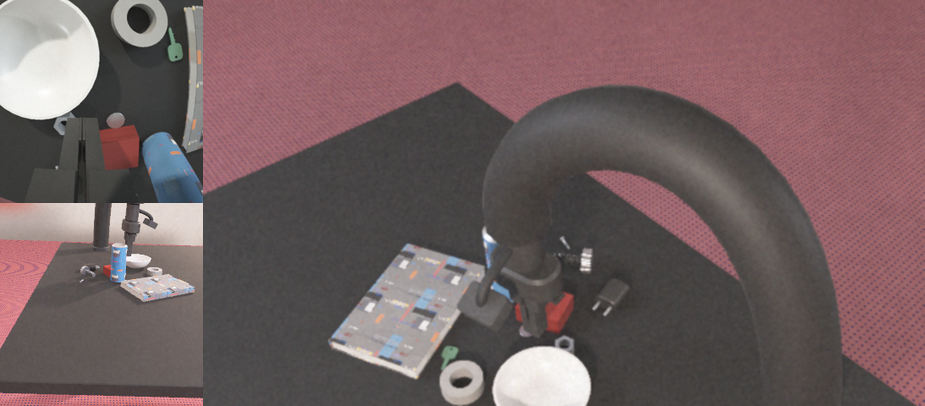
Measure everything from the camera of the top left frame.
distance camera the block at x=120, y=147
19 cm.
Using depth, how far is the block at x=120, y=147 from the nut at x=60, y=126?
8 cm.
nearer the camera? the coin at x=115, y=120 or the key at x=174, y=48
The key.
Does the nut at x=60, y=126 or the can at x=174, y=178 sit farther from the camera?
The nut.
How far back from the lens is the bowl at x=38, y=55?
16 cm.
